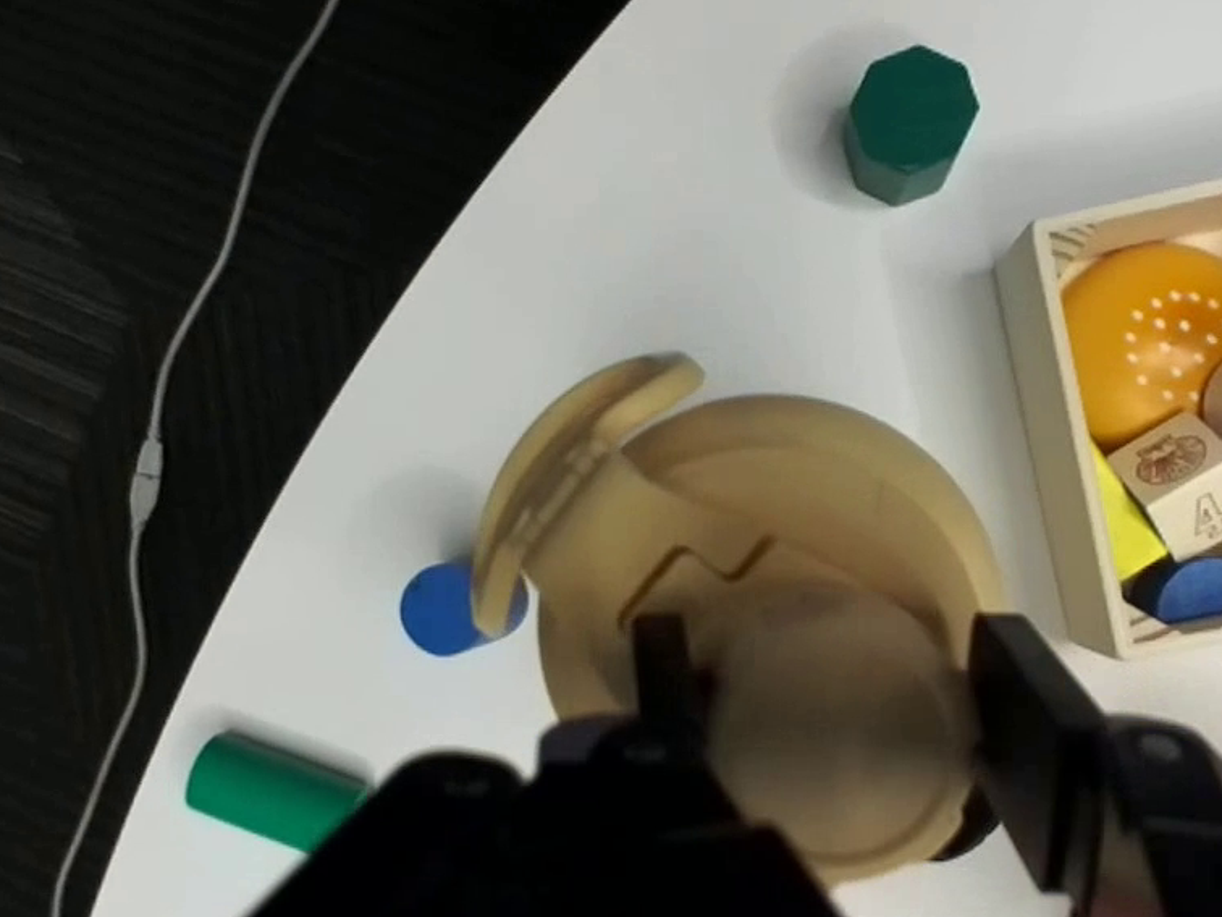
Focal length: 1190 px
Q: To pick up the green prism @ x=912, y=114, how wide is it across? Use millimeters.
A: 36 millimeters or so.
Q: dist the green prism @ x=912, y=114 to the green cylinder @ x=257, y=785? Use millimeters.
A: Looks like 317 millimeters.
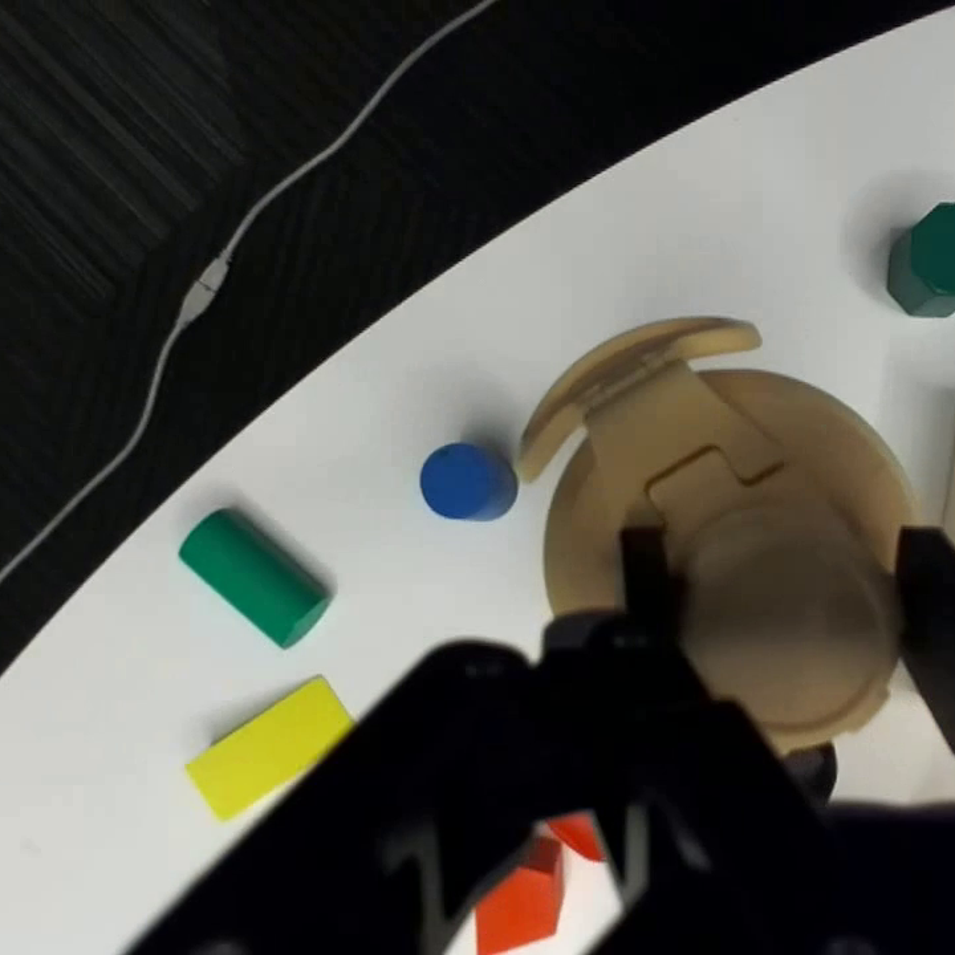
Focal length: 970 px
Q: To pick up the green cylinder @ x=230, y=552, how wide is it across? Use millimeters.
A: 31 millimeters or so.
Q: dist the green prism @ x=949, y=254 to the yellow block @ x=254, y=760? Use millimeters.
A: Looks like 356 millimeters.
